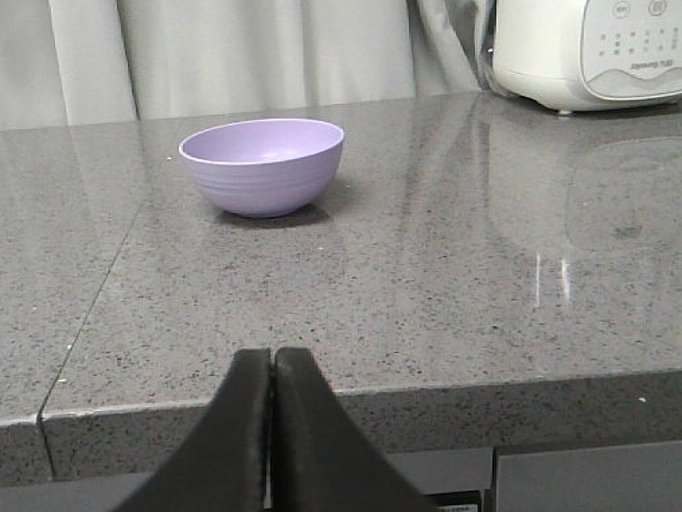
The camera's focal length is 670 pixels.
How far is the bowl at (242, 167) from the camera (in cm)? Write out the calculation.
Physical size ≈ 11.2 cm
Opposite edges: (188, 167), (336, 167)
Size in pixels = 336 - 188 = 148 px
Depth = focal length × physical size / size in pixels = 670 × 11.2 / 148 = 50.7 cm
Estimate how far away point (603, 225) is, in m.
0.472
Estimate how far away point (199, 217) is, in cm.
54.9
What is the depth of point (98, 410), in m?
0.323
